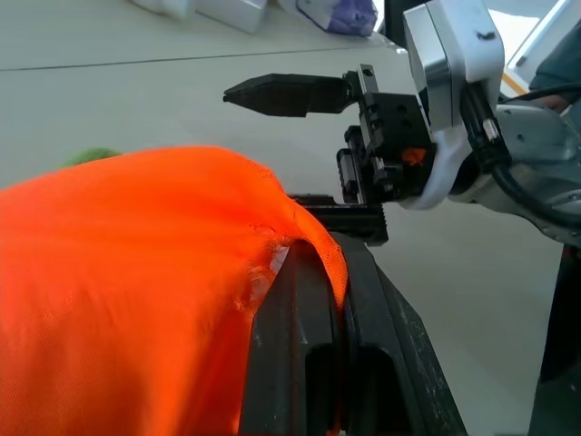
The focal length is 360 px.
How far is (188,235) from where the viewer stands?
106 millimetres

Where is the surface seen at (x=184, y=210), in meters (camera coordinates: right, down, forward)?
(-0.032, -0.003, 0.110)

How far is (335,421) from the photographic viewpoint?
0.065 m

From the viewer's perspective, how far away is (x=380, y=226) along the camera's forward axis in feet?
0.565

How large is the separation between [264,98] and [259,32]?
331mm

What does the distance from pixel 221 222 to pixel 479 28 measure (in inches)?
4.55

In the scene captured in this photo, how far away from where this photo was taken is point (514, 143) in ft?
0.594

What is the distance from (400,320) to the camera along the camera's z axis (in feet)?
0.214

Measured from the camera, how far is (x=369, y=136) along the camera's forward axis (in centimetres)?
18.2

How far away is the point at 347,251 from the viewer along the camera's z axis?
0.076 metres

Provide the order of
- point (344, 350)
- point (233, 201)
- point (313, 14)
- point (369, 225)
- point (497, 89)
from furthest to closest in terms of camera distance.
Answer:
point (313, 14) > point (369, 225) > point (497, 89) > point (233, 201) > point (344, 350)

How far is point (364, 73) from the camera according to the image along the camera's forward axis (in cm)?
20.5

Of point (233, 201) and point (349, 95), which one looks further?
point (349, 95)

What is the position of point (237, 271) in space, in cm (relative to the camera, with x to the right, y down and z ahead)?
(-1.4, 1.4, 9.9)

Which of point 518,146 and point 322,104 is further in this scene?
point 322,104

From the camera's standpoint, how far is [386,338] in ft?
0.202

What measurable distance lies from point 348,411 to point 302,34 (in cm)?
58.1

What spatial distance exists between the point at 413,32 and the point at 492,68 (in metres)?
0.032

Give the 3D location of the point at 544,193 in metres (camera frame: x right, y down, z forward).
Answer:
(0.133, -0.013, 0.182)

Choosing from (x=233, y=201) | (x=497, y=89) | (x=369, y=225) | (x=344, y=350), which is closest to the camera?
(x=344, y=350)

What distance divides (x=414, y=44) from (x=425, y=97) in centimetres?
2.0

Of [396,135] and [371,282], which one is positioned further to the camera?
[396,135]

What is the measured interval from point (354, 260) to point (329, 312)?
0.014m
